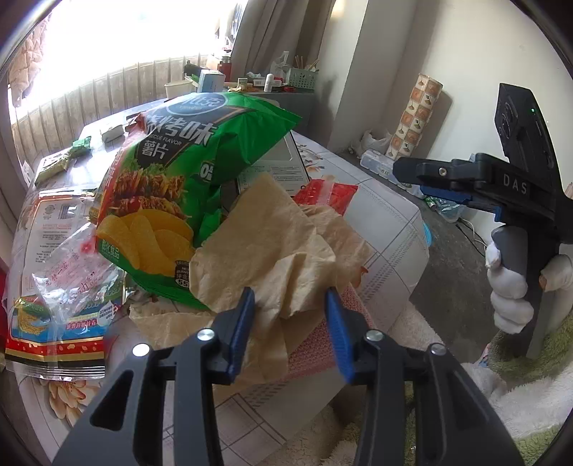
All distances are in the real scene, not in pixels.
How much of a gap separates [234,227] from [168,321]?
77mm

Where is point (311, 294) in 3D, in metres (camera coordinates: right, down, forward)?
(0.013, 0.027, 0.109)

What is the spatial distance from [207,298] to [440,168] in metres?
0.162

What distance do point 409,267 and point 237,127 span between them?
0.247m

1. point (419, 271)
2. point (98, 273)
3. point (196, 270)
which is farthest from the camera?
point (419, 271)

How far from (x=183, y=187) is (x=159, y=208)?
2.3 cm

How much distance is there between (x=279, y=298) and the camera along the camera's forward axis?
109 mm

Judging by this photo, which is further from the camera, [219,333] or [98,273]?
[98,273]

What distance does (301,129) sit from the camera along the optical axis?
1.241 meters

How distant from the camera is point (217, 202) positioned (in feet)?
0.592

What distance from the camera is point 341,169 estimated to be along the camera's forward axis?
347 millimetres

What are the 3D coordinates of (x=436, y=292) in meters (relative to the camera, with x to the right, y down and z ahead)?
(0.676, 0.228, 0.804)

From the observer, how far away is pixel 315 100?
125.0 cm

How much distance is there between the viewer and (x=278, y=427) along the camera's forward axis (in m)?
0.119

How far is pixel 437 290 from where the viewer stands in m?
0.810

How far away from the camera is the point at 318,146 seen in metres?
0.394

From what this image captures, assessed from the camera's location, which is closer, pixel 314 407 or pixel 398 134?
pixel 314 407

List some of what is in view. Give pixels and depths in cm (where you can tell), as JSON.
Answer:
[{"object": "flattened clear printed bag", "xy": [61, 279]}, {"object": "crumpled tan paper sheet", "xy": [271, 246], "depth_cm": 13.0}, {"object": "puffed green chip bag", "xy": [179, 172], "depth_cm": 13.4}]
